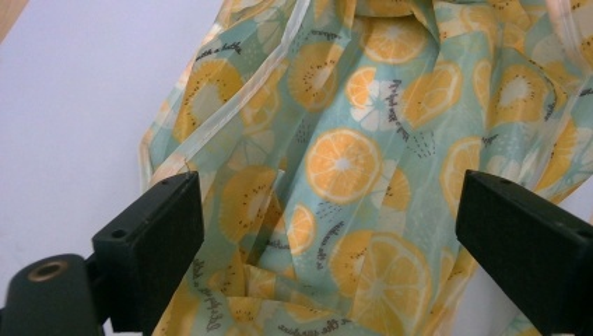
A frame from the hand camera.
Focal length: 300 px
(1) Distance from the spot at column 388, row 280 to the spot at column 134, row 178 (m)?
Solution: 0.200 m
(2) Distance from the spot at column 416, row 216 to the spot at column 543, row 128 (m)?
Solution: 0.091 m
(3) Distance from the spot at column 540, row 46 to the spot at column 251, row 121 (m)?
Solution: 0.154 m
